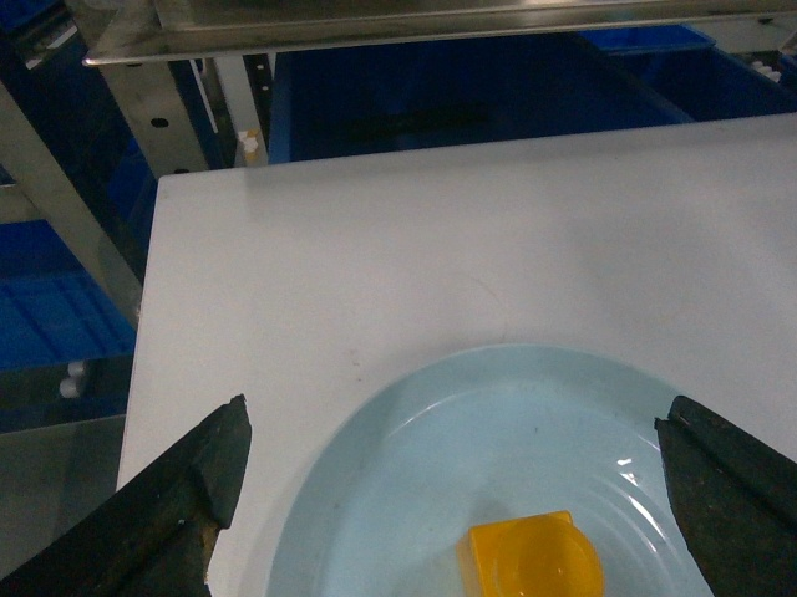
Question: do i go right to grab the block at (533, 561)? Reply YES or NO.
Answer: YES

